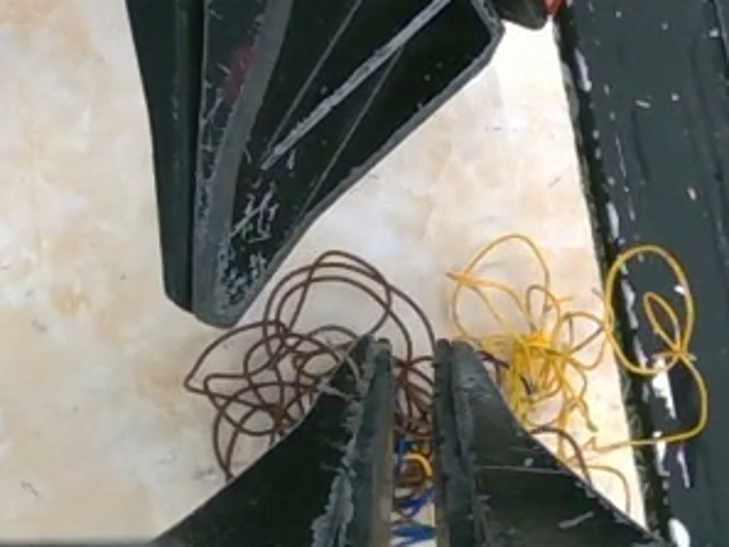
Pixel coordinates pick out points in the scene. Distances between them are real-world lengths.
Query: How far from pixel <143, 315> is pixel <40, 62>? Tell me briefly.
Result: 11.1cm or so.
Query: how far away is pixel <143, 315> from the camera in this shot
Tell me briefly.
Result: About 41.6cm.
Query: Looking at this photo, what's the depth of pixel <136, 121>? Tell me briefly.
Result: 42.6cm.
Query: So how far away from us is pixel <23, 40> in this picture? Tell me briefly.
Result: I'd say 42.9cm.
